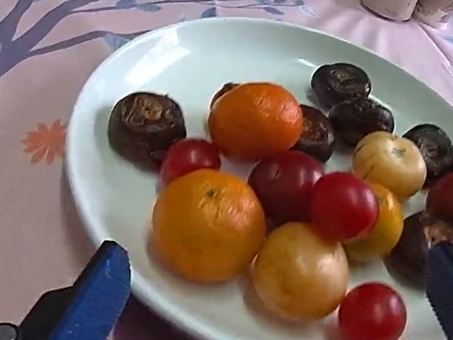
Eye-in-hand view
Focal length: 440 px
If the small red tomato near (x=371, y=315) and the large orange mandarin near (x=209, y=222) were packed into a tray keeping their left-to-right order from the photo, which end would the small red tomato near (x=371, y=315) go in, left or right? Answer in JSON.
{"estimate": "right"}
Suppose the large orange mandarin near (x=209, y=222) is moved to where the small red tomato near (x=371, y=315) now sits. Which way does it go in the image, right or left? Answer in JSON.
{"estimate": "right"}
